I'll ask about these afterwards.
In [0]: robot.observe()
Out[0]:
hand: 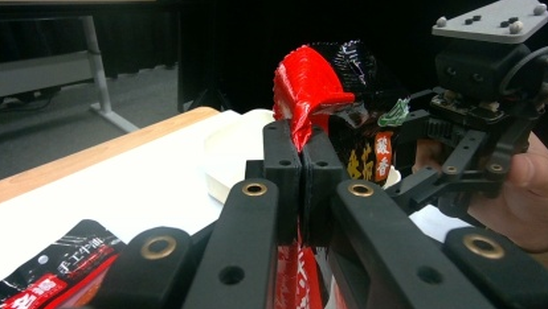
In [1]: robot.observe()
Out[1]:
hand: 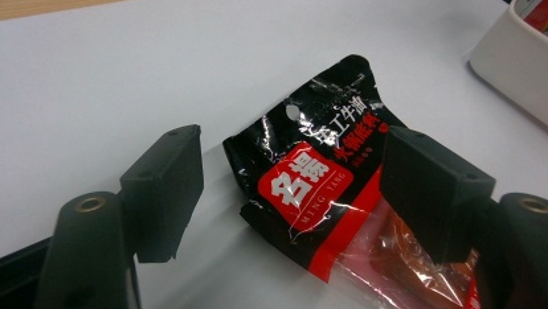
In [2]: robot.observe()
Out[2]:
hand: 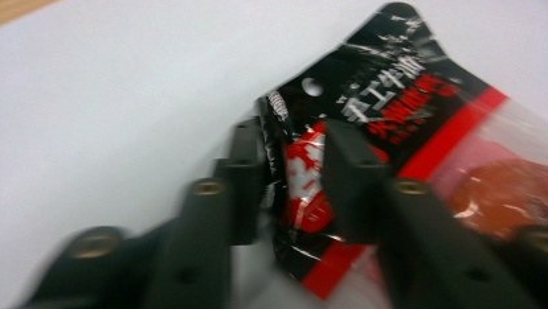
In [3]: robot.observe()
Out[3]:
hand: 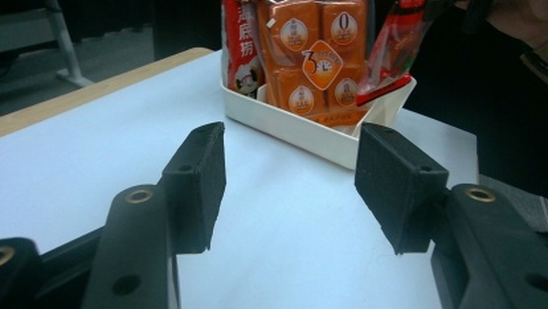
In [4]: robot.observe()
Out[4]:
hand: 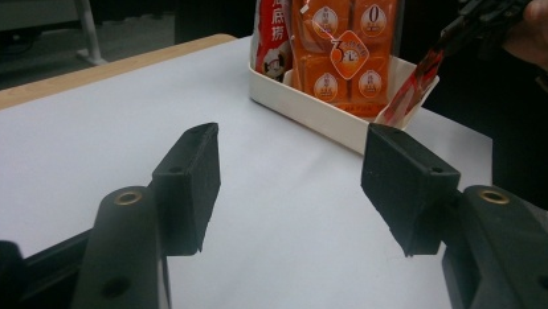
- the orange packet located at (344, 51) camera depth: 372 mm.
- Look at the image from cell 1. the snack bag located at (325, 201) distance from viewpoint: 125 mm.
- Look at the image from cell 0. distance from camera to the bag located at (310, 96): 117 mm.
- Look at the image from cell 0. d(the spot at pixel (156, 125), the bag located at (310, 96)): 533 mm.
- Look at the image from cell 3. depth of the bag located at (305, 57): 353 mm.
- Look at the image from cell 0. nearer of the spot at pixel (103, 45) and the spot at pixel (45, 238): The spot at pixel (45, 238).
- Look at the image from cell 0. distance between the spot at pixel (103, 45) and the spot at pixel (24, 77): 774 mm.
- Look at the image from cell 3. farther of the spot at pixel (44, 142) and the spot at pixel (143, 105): The spot at pixel (143, 105).
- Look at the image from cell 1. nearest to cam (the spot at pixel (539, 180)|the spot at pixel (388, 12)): The spot at pixel (539, 180).
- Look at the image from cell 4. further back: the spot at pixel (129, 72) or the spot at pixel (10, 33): The spot at pixel (10, 33).
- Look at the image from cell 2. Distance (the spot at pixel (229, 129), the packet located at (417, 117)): 70 mm.
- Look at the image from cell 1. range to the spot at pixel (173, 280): 105 mm.
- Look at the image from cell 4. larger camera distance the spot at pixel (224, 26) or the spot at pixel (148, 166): The spot at pixel (224, 26).
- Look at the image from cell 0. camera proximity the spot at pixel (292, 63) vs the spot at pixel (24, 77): The spot at pixel (292, 63).
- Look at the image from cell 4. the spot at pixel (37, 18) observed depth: 1399 mm.
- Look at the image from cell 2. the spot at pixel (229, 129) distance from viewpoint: 119 mm.
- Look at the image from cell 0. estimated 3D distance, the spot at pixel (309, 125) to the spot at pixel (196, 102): 1536 mm.
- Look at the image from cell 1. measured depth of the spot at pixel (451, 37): 280 mm.
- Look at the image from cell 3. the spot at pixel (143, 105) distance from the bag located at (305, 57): 239 mm.
